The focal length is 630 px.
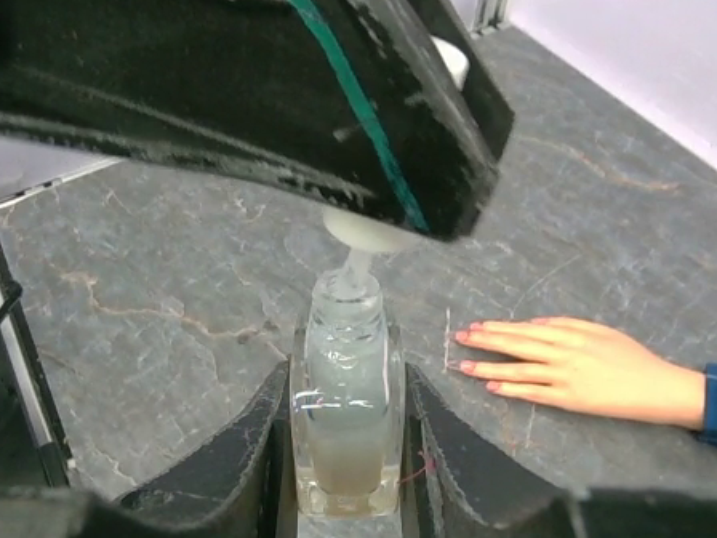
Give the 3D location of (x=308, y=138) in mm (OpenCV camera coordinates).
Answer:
(-7, -17, 84)

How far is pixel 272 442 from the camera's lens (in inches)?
4.13

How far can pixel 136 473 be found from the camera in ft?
1.526

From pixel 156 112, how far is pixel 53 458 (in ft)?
1.530

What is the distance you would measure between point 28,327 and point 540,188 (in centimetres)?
51.9

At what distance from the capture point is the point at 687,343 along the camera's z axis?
545mm

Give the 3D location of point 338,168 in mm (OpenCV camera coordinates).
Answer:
(-3, -13, 85)

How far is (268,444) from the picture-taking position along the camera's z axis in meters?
0.103

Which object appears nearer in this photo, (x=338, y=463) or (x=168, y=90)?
(x=168, y=90)

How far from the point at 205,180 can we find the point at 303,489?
1.923ft

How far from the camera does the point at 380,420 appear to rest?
11.4 cm

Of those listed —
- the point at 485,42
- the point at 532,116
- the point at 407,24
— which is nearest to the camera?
the point at 407,24

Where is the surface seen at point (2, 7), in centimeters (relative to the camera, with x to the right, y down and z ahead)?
(-4.6, -3.4, 8.1)

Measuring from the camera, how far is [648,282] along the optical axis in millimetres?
588

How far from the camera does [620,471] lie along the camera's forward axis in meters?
0.470

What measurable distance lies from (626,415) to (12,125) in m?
0.485

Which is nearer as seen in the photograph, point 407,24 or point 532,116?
point 407,24

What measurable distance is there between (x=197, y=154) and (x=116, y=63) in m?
0.015

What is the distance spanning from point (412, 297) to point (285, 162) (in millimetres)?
493

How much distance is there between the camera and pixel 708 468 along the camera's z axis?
47.2cm

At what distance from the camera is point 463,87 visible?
0.307ft

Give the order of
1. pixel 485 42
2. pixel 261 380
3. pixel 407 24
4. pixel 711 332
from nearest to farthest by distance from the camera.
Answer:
pixel 407 24, pixel 261 380, pixel 711 332, pixel 485 42

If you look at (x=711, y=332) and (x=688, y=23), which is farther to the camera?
(x=688, y=23)
